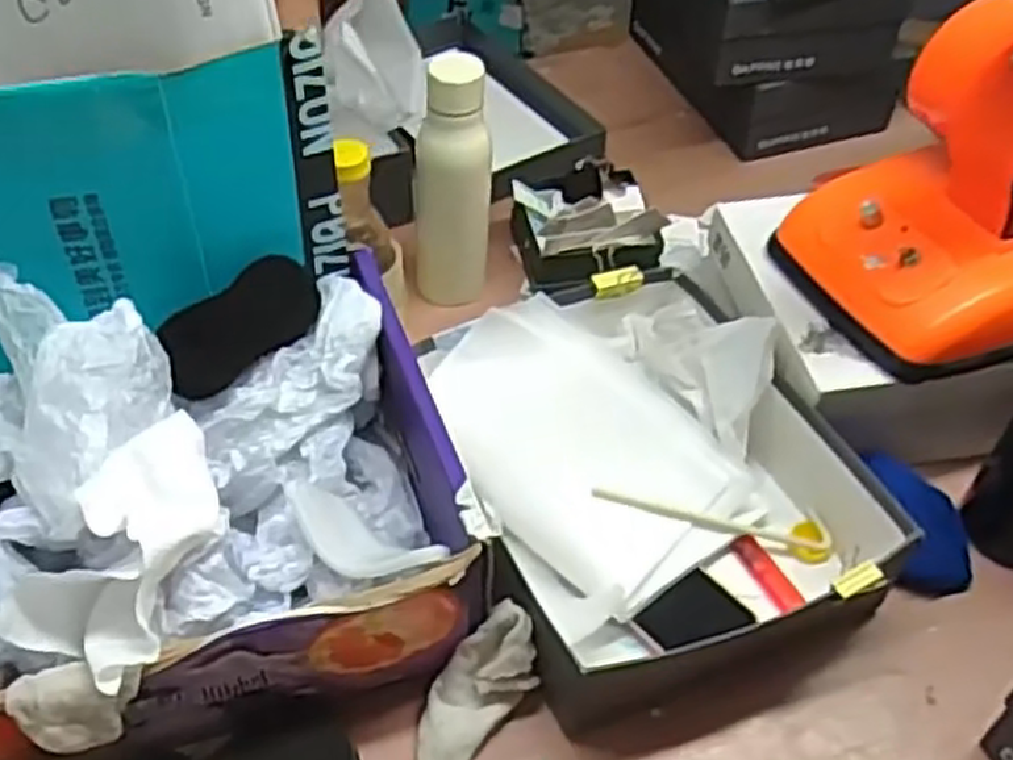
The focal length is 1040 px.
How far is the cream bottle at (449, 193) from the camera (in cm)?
91.5
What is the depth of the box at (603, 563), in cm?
78.7
